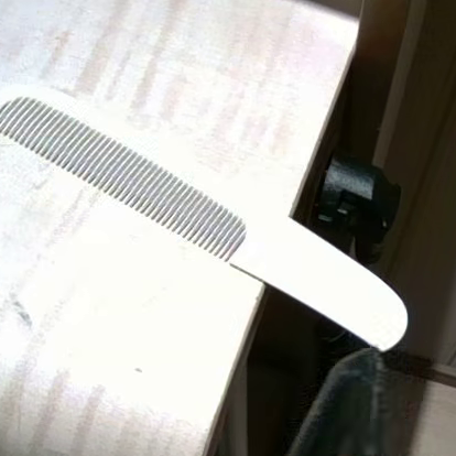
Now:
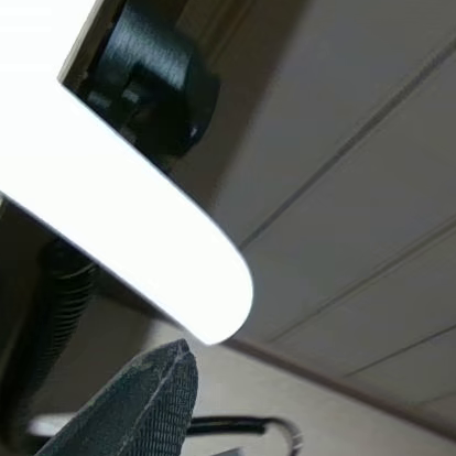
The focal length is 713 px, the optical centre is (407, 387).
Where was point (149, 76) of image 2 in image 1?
[351, 196]
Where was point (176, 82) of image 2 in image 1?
[368, 195]
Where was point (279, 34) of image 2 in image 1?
out of view
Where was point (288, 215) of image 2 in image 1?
out of view
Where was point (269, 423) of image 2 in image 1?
out of view
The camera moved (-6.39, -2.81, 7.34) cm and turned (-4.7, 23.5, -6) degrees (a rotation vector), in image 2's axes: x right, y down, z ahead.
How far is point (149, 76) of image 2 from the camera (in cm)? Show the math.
Same point in image 1: (351, 196)
Lens distortion: small
Corrected for the turn = (351, 196) rotated by (4.7, -23.5, 6) degrees = (51, 80)
Parallax in x = 51 - 149 = -98 px
Pixels from centre = 51 - 407 = -356 px
Depth = (focal length × move right - pixels from centre × move ahead) / parallax = (713 × (-6.39) - (-356) × 7.34) / (-98) = (-4556.07 - (-2613.04)) / (-98) = -1943.03 / (-98) = 19.8 cm
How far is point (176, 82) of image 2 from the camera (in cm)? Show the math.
Same point in image 1: (368, 195)
Lens distortion: small
Corrected for the turn = (368, 195) rotated by (4.7, -23.5, 6) degrees = (72, 84)
Parallax in x = 72 - 176 = -104 px
Pixels from centre = 72 - 407 = -335 px
Depth = (focal length × move right - pixels from centre × move ahead) / parallax = (713 × (-6.39) - (-335) × 7.34) / (-104) = (-4556.07 - (-2458.9)) / (-104) = -2097.17 / (-104) = 20.2 cm
